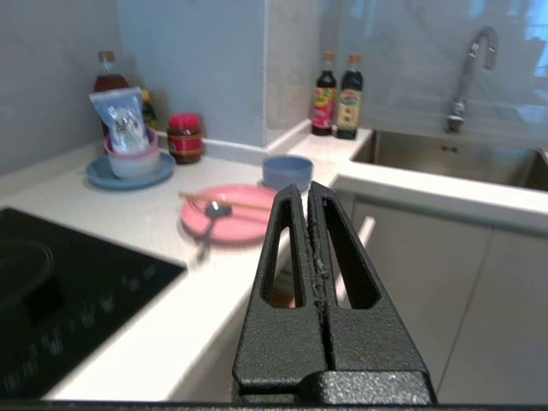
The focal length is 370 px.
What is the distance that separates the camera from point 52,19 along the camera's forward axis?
759mm

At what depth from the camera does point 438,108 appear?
126.9 centimetres

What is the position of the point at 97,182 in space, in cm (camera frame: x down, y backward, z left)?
(-4.7, -75.9, 36.5)

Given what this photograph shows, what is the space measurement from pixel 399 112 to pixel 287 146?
53.4 cm

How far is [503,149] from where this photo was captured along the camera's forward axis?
3.788ft

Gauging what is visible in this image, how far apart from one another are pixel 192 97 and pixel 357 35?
0.668m

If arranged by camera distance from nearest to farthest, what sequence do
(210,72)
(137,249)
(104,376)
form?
1. (104,376)
2. (137,249)
3. (210,72)

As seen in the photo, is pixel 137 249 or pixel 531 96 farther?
pixel 531 96

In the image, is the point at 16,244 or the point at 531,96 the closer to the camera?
the point at 16,244

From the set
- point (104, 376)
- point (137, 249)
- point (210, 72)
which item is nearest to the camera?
point (104, 376)

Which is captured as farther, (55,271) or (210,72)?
(210,72)

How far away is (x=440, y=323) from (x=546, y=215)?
392 millimetres

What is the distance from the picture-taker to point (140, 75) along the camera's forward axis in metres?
0.954

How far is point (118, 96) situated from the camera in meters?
0.766

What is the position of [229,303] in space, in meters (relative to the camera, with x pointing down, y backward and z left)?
(0.130, -0.489, 0.060)

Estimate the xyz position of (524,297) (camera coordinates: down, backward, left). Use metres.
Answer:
(0.214, -0.867, -0.585)

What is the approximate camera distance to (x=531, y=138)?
1176 mm

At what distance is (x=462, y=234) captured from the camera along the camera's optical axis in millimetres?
863

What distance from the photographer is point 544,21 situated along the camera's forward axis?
3.444ft

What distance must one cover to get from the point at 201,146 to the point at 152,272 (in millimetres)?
472

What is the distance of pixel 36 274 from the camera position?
51.9 centimetres

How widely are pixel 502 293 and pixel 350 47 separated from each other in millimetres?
907

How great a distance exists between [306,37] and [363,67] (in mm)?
393
